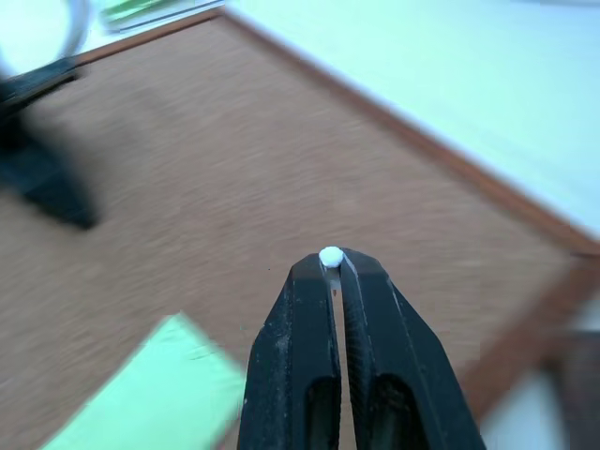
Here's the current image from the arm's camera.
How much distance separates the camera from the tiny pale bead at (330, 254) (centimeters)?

Roughly 9.7 cm

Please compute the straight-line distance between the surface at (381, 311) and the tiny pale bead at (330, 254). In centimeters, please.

Roughly 3.0 cm

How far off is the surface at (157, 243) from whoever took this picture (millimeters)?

Roughly 196 mm

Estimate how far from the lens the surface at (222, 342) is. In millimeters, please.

Roughly 160 mm

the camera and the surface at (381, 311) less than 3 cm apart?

No

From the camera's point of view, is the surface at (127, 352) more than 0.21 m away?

No

